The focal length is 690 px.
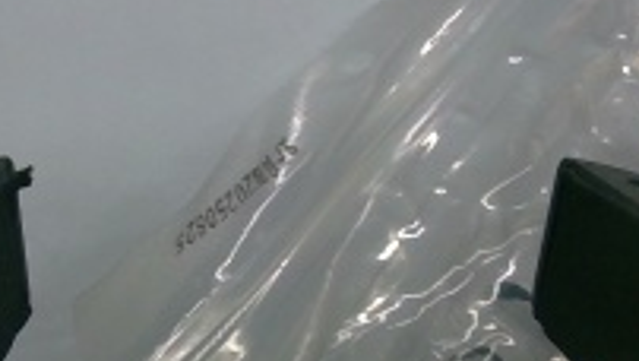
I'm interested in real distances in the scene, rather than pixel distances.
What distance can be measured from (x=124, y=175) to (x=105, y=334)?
0.121ft

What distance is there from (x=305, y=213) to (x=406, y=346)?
3.6 cm

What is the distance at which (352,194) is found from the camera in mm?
162

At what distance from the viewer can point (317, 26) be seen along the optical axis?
0.608 ft

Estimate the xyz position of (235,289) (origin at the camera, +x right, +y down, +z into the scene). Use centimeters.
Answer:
(-1.8, 2.3, 14.3)

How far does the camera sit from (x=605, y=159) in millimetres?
185

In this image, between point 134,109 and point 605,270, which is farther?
point 134,109

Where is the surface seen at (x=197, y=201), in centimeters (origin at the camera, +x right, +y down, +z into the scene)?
(-2.7, 0.5, 15.1)

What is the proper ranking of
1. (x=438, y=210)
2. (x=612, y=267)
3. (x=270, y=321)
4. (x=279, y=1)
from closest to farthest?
1. (x=612, y=267)
2. (x=270, y=321)
3. (x=438, y=210)
4. (x=279, y=1)

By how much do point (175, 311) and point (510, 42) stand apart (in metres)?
0.12

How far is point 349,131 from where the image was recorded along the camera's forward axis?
171 mm

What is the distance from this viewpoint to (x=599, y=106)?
0.19 meters

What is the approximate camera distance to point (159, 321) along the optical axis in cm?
13.6

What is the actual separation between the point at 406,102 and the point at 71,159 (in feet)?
0.28

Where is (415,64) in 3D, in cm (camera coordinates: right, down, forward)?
(2.4, -3.0, 18.7)

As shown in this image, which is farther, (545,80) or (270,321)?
(545,80)

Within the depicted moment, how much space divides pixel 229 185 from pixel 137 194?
0.068 ft

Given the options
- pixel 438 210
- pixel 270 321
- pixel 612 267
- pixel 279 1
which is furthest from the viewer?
pixel 279 1

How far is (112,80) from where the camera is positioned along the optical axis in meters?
0.16

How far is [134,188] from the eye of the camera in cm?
14.9

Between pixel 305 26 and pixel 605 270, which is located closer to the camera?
pixel 605 270

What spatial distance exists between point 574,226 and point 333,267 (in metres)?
0.06

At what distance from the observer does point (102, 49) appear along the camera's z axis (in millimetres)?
166
